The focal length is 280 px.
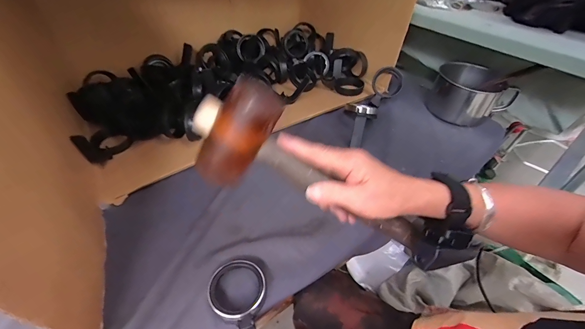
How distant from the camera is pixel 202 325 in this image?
333 mm

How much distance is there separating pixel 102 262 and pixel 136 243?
4.6 cm

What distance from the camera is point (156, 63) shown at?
691 millimetres

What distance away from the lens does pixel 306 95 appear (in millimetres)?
692

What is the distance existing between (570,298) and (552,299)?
0.148m

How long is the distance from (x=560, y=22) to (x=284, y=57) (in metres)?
0.579

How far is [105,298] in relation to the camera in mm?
355

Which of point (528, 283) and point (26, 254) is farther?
point (528, 283)

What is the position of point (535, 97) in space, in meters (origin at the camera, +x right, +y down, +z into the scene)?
(0.509, -0.141, 0.580)

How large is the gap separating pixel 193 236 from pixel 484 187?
385 mm

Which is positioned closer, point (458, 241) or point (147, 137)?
point (458, 241)

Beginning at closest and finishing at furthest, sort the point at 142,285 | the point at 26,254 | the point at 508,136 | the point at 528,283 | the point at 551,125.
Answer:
the point at 26,254
the point at 142,285
the point at 528,283
the point at 551,125
the point at 508,136

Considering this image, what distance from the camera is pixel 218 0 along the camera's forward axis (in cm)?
72.7

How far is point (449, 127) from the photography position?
0.603 metres

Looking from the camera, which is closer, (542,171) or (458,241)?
(458,241)

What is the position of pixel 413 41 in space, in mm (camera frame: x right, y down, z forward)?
(304, -308, 694)

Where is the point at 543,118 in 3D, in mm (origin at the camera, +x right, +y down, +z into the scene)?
(561, -104, 619)

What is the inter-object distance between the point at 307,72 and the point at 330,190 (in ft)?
1.650

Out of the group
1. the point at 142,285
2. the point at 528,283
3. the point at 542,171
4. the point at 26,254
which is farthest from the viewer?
the point at 542,171

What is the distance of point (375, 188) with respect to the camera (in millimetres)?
266

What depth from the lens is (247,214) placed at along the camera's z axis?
43.7 cm

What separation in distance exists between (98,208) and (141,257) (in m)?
0.123

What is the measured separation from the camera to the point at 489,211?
287 mm
